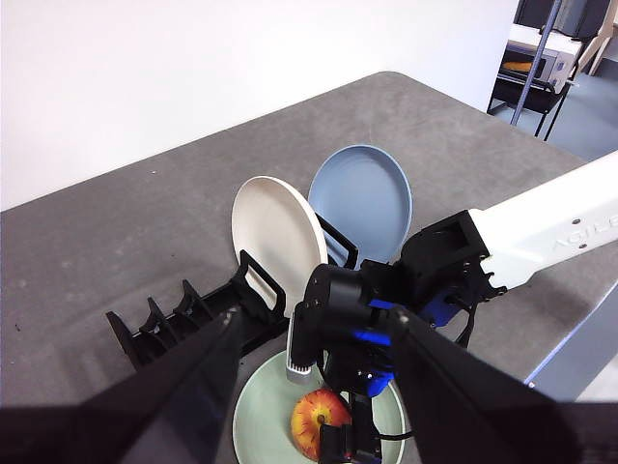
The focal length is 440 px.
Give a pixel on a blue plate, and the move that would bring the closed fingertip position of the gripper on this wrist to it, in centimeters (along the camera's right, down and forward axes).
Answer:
(366, 198), offset (7.8, -8.0, 54.8)

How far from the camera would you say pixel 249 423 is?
52.8cm

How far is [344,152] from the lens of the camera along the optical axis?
681 mm

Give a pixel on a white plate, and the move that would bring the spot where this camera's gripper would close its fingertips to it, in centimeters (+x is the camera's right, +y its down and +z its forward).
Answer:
(278, 233), offset (-5.4, -2.6, 48.6)

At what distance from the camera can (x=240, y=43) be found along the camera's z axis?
0.902 metres

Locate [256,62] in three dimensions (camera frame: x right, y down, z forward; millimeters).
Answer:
(-130, -369, 950)

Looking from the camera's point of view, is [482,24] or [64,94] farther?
[482,24]

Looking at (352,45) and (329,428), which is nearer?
(329,428)

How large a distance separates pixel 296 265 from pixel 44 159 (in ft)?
1.733

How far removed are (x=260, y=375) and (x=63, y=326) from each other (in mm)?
301

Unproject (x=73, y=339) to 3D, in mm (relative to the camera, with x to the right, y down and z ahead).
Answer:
(-337, 148, 612)

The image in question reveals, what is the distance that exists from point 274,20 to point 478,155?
0.515m

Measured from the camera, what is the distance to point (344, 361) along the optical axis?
40.2 centimetres

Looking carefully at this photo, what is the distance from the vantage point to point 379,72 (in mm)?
1212

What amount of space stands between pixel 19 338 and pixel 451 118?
3.127 ft

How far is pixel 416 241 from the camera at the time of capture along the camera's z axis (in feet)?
1.265

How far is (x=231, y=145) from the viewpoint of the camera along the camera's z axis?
95.4 centimetres

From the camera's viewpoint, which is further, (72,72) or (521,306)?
(72,72)

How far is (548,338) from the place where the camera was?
0.625 metres
